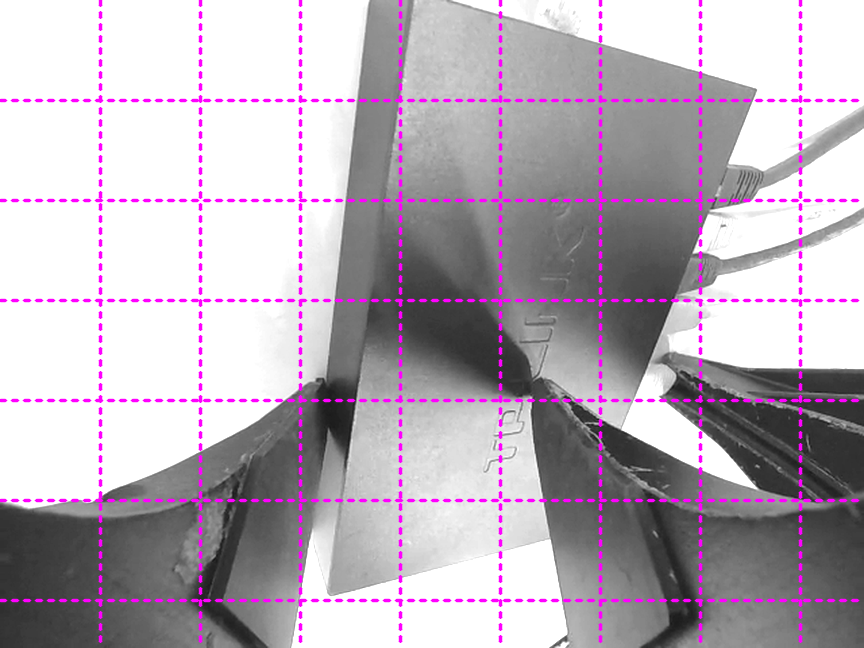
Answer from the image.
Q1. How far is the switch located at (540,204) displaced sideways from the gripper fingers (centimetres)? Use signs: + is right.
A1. +2.6

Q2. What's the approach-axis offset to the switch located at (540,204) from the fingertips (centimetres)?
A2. 1.9

